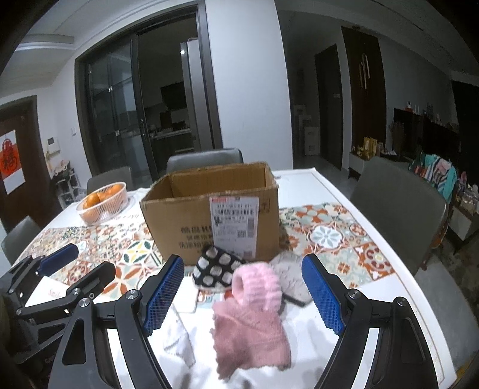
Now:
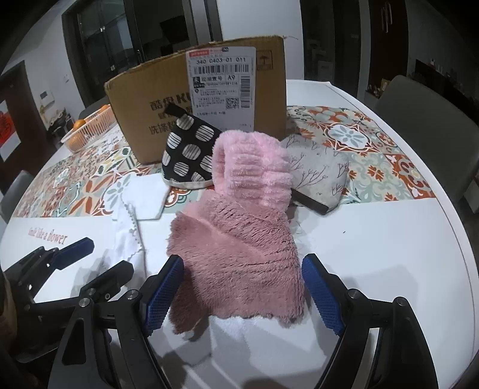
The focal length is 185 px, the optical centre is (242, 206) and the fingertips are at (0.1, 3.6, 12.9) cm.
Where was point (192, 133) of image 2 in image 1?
[216, 259]
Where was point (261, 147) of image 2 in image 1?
[264, 277]
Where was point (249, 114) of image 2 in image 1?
[253, 240]
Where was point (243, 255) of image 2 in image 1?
[256, 337]
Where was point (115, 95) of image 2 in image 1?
[151, 216]
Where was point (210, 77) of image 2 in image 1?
[226, 217]
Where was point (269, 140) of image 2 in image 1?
[268, 271]
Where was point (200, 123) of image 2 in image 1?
[222, 252]
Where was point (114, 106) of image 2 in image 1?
[148, 222]
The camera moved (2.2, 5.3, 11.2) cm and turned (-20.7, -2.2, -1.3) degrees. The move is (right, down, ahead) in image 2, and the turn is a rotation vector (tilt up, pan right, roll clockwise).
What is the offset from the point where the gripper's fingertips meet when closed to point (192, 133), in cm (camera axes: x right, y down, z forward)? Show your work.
Same point in image 1: (216, 259)
Lens distortion: too large to triangulate
Depth by eye: about 17.4 cm
Right of the camera: about -5.1 cm
Down from the camera: about -7.4 cm
From the fingertips = (right, down, depth) - fingertips = (-5.1, -7.4, 17.4) - (0.1, 3.6, 12.9) = (-5.2, -11.0, 4.5) cm
Between the fingers? no
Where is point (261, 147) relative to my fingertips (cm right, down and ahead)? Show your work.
Same point in image 1: (264, 277)
Lens distortion: too large to triangulate
Depth by eye: about 13.4 cm
Right of the camera: about 1.5 cm
Down from the camera: about -4.4 cm
From the fingertips = (right, down, depth) - fingertips = (1.5, -4.4, 13.4) - (0.1, 3.6, 12.9) = (1.4, -8.0, 0.5) cm
Between the fingers? no
